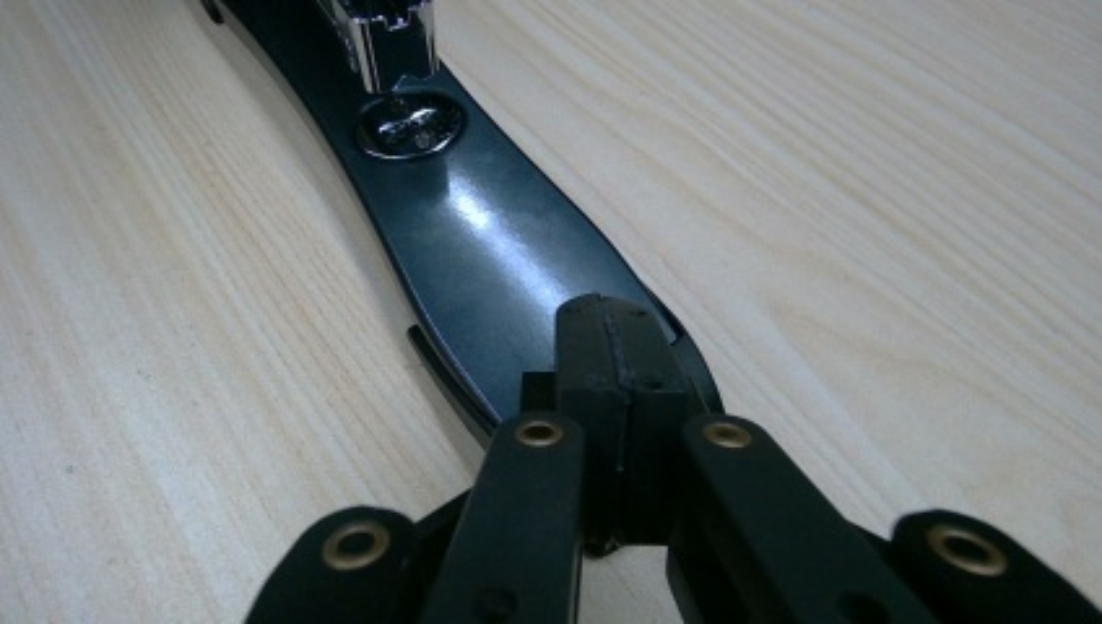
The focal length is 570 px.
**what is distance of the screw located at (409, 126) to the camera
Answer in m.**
Looks like 0.147m.

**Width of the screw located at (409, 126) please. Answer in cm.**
That'd be about 2.7cm.

